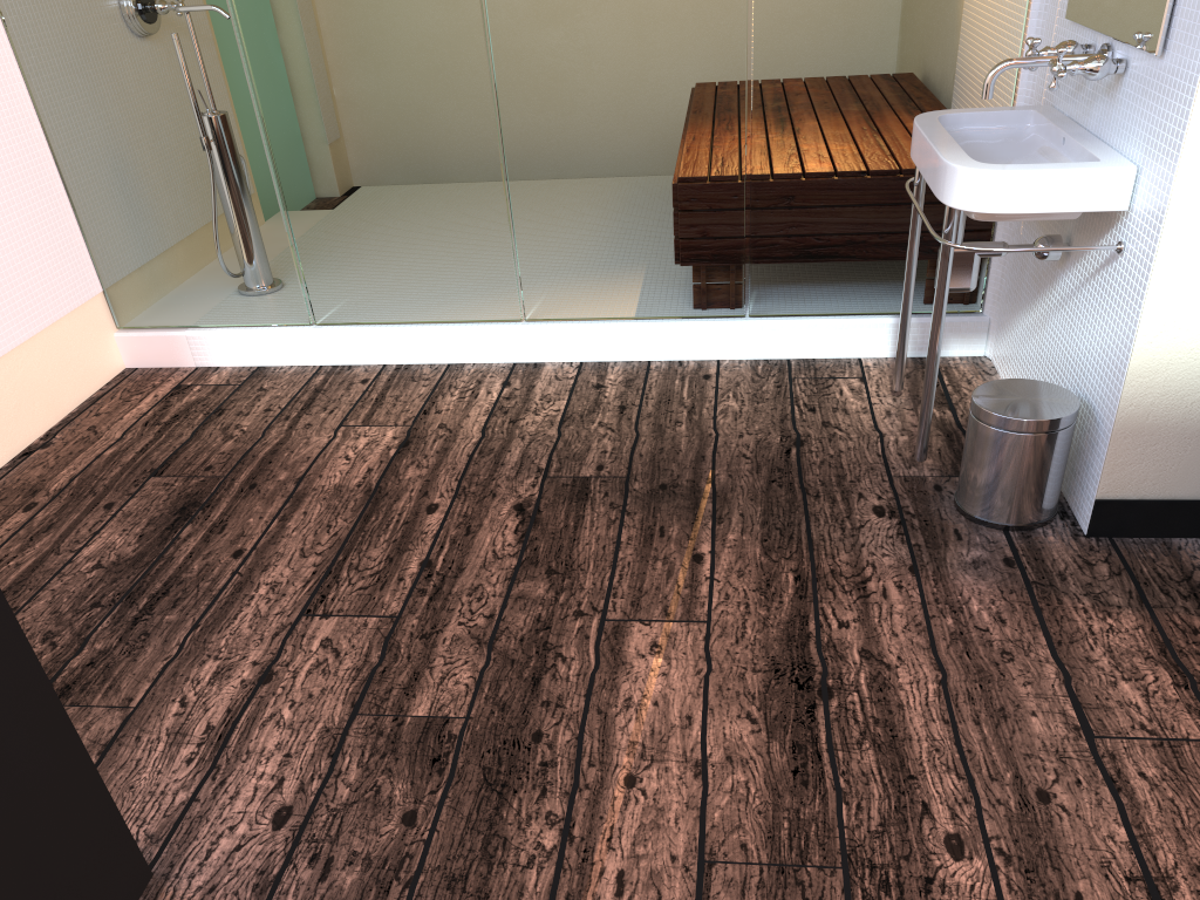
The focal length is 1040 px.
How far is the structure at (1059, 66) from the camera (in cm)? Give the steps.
Edges: (982, 85), (1125, 59)
Physical span ~ 29.9 cm
Span in the image = sqrt((1125 - 982)**2 + (85 - 59)**2) = 145 px
Depth = focal length * physical span / span in the image = 1040 * 29.9 / 145 = 214.5 cm
